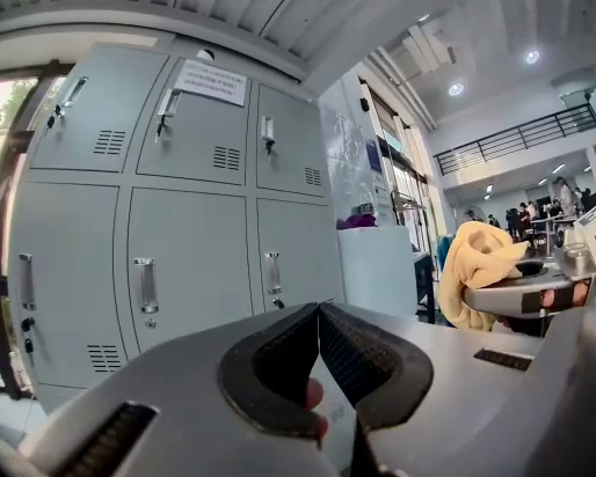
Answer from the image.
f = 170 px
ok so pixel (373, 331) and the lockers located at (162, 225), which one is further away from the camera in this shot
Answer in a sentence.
When pixel (373, 331) and the lockers located at (162, 225) are compared by camera distance, the farther is the lockers located at (162, 225).

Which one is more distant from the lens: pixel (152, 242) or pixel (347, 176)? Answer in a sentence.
Between pixel (347, 176) and pixel (152, 242), the one that lies farther from the camera is pixel (347, 176).

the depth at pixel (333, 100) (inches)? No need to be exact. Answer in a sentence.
Judging by eye, pixel (333, 100) is 59 inches from the camera.

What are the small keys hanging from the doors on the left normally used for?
They are used to lock and unlock the doors.

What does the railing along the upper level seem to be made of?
Dark metal bars

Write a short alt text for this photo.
A gripper's-eye view of grey lockers in a bright indoor space, with a yellowish cloth held by another gripper on the right.

